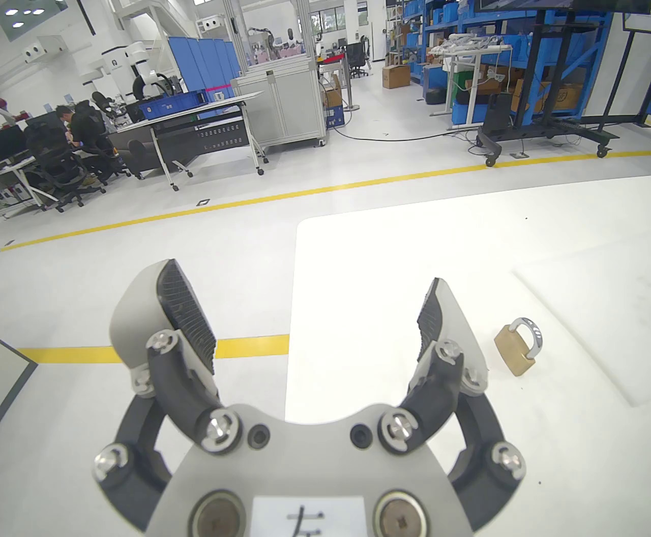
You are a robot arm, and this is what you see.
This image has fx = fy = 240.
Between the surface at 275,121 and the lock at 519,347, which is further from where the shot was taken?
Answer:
the surface at 275,121
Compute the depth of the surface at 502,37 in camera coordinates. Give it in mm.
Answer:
2265 mm
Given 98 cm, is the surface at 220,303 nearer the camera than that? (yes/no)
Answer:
no
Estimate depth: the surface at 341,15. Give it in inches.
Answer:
236.2 in
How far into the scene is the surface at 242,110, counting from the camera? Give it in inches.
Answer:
99.8 in
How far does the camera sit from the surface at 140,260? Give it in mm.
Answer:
1958 mm
